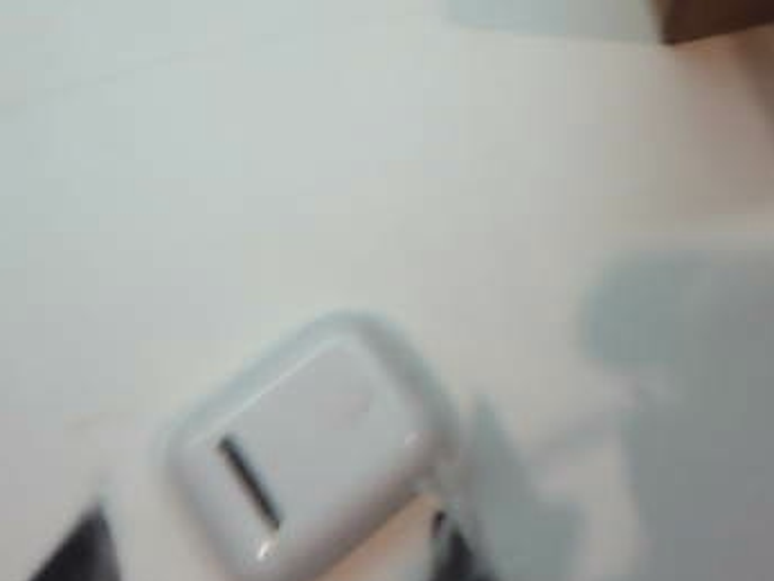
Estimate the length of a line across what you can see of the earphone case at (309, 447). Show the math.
True size ≈ 4.5 cm
Edges: (253, 368), (371, 535)
Apparent size = √((371 − 253)² + (535 − 368)²) = 204 px
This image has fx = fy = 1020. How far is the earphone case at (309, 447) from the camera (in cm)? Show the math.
Distance from the camera = focal length × true size / apparent size = 1020 × 4.5 / 204 = 22.5 cm
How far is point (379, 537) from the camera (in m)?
0.233
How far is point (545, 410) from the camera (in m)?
0.238
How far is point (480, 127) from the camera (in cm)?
26.8
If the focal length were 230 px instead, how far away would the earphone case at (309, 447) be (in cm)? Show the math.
Distance from the camera = focal length × true size / apparent size = 230 × 4.5 / 204 = 5.1 cm
